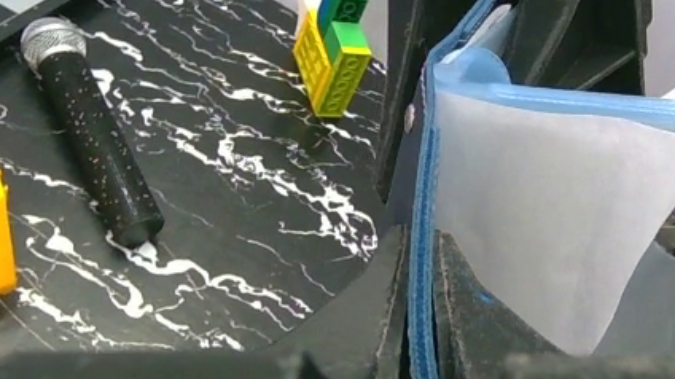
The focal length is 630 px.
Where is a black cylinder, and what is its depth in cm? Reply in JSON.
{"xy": [115, 182], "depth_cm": 49.4}
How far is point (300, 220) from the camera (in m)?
0.59
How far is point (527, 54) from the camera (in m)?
0.18
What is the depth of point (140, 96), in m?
0.60
